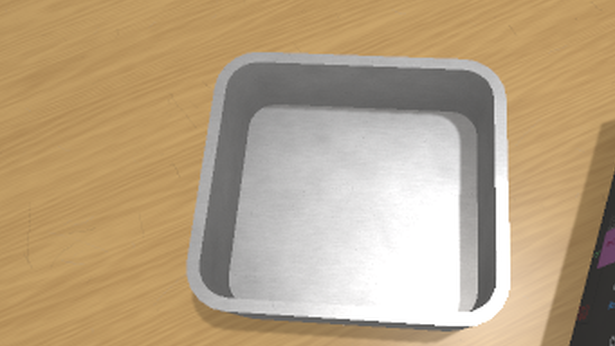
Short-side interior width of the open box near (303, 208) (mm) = 116
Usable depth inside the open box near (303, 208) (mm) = 51
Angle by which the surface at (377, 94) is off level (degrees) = 90
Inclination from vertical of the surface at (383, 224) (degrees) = 90
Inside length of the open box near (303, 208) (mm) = 132
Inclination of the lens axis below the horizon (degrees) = 71
